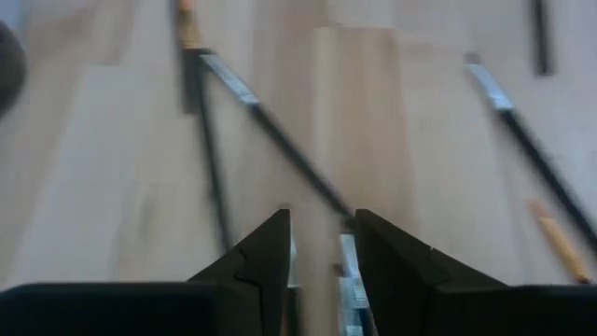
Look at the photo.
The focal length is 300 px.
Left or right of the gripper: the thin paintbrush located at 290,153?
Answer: Left
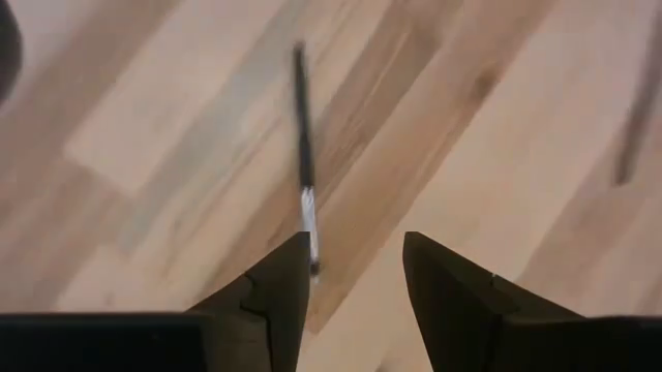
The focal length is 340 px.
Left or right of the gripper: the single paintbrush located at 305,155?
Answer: Left
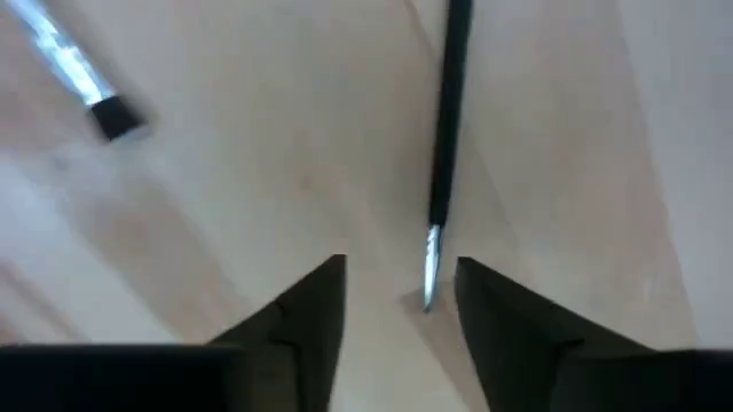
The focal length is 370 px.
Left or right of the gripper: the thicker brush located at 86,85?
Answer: Left
